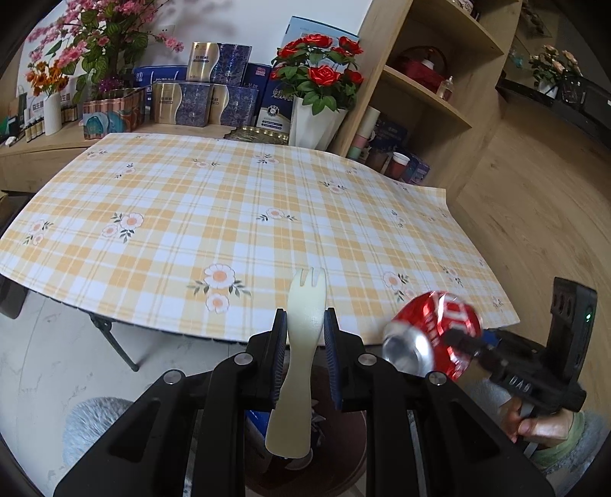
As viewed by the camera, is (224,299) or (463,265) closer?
(224,299)

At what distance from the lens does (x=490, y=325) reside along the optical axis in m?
0.373

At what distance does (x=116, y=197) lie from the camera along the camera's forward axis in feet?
0.994

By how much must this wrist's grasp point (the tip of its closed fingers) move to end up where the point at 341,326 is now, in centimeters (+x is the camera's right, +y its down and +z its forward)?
(4.7, 5.4, 14.8)

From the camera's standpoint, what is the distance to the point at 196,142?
1.735ft

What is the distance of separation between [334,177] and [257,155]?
21.0 cm

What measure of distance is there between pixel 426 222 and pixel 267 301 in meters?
0.536

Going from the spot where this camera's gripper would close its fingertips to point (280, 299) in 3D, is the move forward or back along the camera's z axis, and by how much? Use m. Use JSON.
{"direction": "forward", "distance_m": 0.148}

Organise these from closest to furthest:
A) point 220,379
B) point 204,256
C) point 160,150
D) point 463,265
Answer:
point 220,379, point 204,256, point 160,150, point 463,265

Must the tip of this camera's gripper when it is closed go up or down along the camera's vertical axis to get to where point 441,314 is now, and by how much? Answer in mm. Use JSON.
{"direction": "down", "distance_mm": 20}

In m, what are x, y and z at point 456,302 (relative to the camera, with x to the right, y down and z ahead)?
(0.146, 0.047, 0.188)

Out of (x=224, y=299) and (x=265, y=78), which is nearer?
(x=224, y=299)

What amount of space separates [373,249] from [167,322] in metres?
0.348

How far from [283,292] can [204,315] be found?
0.329 feet

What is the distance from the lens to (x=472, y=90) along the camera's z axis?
55.6 cm

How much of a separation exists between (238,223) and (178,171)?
0.665 ft

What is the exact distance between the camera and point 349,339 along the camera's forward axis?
0.303ft

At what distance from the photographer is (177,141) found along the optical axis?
510mm

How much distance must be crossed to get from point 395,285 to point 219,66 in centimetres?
85.5

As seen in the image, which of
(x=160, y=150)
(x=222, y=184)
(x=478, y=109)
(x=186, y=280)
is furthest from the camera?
(x=478, y=109)

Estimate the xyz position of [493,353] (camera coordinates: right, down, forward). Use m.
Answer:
(0.156, 0.081, 0.133)

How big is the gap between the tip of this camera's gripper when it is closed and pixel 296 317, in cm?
0.5

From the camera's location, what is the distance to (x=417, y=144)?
0.902 metres

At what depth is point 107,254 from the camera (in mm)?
231

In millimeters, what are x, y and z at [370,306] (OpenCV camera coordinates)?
(93, 73, 316)

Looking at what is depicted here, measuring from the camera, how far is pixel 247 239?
0.333 meters
